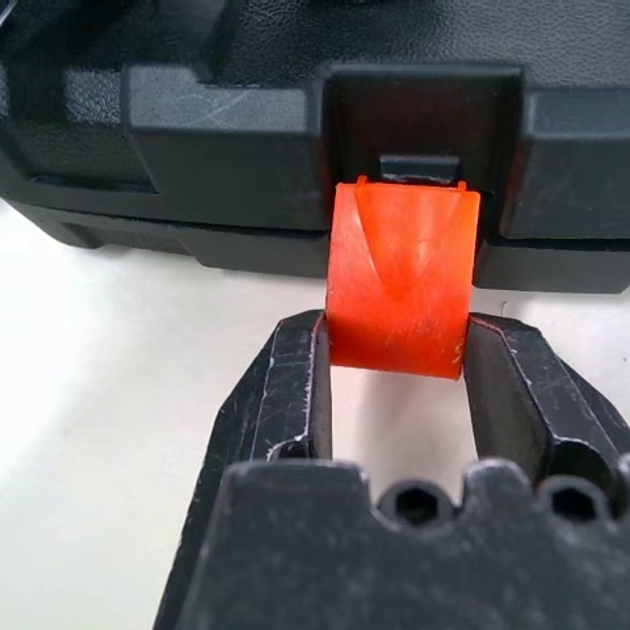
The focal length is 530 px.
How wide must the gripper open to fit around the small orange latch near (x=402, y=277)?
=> Maybe 2.7 cm.
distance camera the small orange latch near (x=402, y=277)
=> Looks like 9.7 cm.
